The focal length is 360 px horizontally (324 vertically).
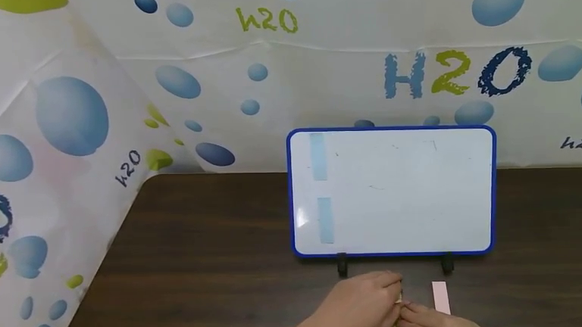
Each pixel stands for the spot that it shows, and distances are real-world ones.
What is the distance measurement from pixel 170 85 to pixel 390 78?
305 millimetres

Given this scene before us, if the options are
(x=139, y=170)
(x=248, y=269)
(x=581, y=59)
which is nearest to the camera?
(x=581, y=59)

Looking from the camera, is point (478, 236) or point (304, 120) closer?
point (478, 236)

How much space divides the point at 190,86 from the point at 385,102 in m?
0.276

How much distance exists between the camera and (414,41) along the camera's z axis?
17.04 inches

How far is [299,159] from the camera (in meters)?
0.528

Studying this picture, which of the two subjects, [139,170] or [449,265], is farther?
[139,170]

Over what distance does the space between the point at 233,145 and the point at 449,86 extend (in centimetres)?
36.3

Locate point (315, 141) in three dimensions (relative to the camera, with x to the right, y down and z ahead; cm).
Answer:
(3.6, -3.5, 52.0)

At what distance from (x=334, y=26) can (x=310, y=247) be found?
338 mm

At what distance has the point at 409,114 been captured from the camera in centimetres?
54.0

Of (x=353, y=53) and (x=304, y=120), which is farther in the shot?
(x=304, y=120)

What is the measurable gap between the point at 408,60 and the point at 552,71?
0.202 meters

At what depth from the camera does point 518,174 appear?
58.2cm

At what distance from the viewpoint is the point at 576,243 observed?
0.486m

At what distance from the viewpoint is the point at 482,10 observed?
15.20 inches

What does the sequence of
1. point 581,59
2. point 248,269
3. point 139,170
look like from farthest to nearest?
point 139,170
point 248,269
point 581,59

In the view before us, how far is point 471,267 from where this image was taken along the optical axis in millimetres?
503

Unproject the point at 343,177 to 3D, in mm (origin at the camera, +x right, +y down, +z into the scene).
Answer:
(75, 22, 520)

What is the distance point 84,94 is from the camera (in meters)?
0.592

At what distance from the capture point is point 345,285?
43.8 centimetres

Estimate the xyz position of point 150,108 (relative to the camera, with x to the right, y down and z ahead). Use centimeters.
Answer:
(-21.7, -9.7, 63.1)

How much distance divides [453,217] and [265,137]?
32.8 centimetres
